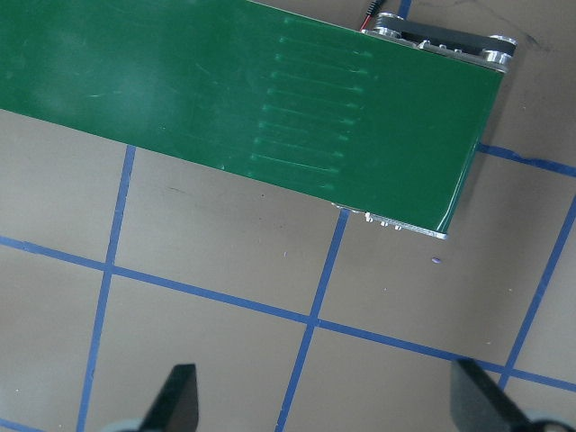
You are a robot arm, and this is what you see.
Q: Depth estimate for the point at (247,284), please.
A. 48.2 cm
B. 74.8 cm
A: A
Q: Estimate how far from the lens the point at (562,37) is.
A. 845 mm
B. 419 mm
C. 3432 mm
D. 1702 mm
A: B
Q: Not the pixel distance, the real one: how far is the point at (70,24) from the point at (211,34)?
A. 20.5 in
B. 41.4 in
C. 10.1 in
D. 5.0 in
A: D
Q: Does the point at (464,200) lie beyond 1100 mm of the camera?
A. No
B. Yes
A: A
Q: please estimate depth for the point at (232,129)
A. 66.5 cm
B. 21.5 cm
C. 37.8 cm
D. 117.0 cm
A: C
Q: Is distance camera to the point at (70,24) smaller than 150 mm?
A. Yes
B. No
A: B
